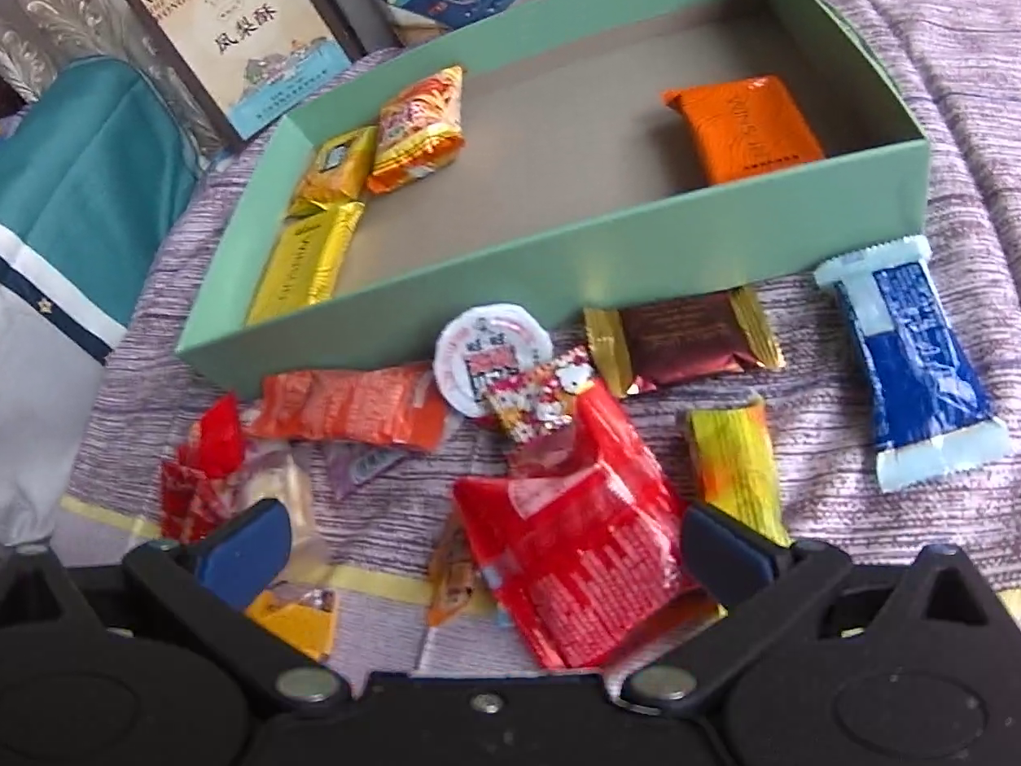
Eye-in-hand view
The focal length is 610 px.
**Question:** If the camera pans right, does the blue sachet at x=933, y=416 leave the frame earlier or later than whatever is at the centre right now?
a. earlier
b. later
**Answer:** b

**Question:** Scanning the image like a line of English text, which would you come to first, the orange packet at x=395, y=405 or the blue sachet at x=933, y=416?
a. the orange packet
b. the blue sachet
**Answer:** a

